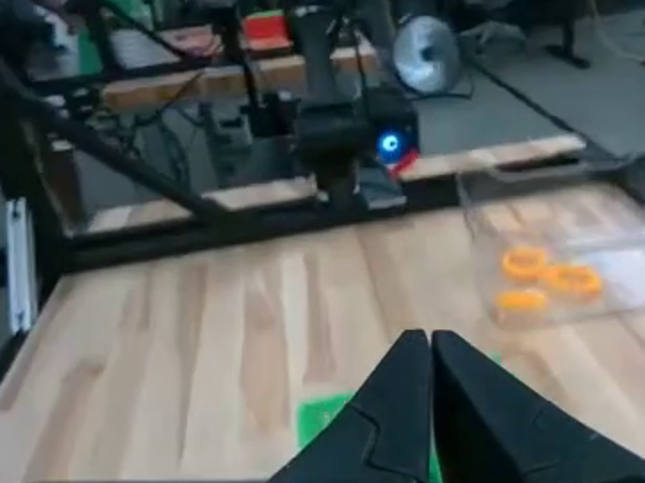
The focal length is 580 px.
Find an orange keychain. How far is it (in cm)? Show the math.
Position in the image: (522, 259)
Endpoints: (501, 263), (546, 263)
Size in the image = 546 - 501 = 45 px
Actual size ≈ 4.6 cm
Depth = focal length · actual size / size in the image = 580 · 4.6 / 45 = 59.3 cm
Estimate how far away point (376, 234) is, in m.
0.731
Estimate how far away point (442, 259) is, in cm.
66.5
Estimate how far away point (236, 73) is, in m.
1.613
